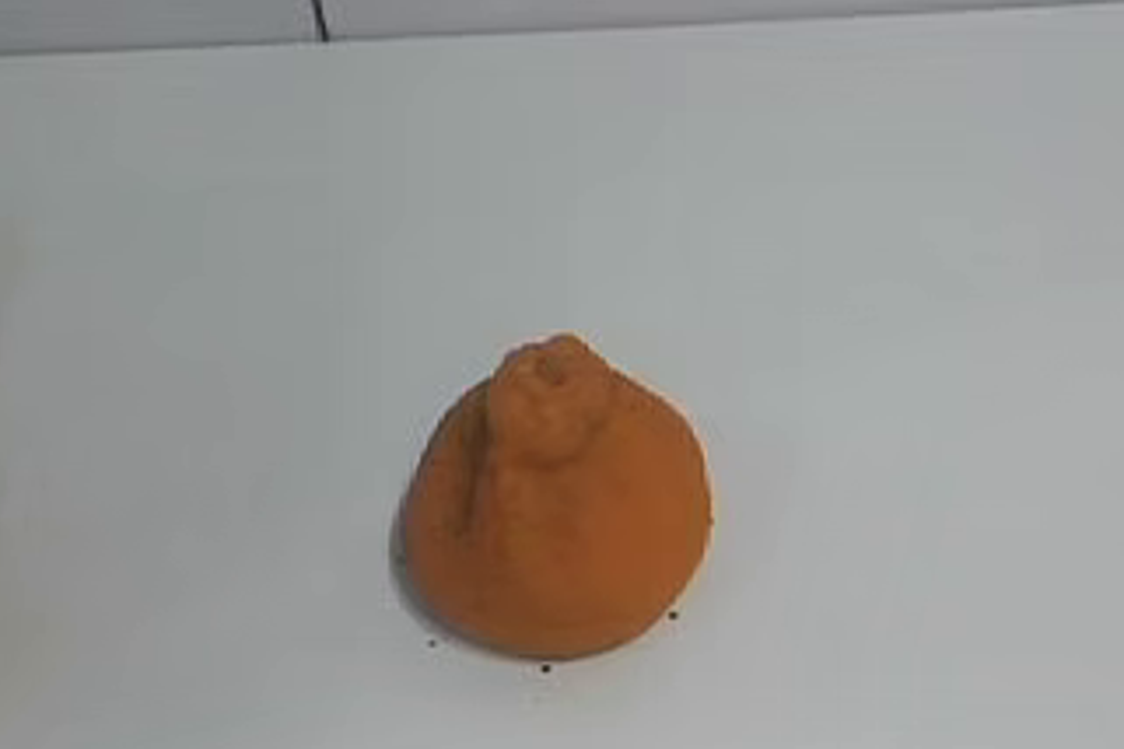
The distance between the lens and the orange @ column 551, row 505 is 45.5 cm.
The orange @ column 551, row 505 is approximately 8.1 cm in width.
